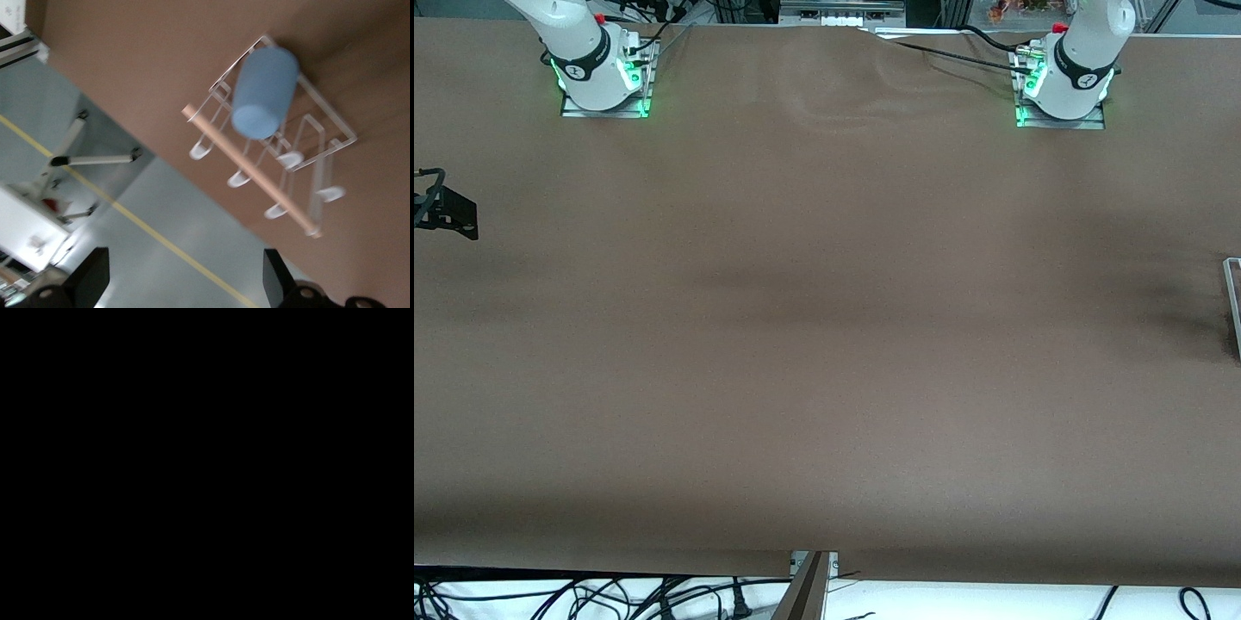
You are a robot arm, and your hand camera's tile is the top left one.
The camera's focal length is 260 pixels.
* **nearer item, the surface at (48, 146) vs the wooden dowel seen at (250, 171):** wooden dowel seen at (250, 171)
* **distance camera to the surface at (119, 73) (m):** 0.524
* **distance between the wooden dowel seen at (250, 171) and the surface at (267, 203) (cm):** 31.5
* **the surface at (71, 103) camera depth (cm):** 174.6
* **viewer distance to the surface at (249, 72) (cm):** 32.4
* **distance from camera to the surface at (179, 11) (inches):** 15.8
